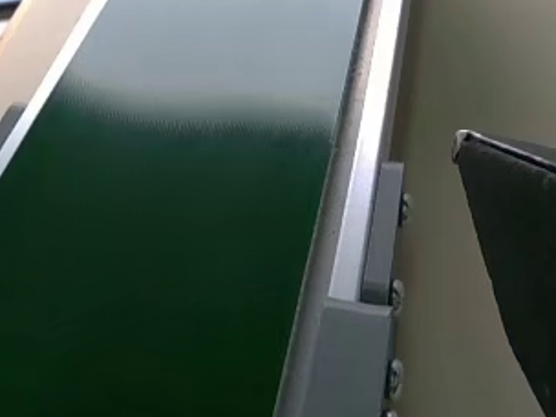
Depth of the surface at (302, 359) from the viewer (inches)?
5.4
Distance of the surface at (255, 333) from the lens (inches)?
5.5
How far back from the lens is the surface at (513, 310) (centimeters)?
9.7
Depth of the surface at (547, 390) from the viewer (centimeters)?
8.9
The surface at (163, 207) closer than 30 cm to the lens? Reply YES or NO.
YES
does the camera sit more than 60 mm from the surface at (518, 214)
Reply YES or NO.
YES
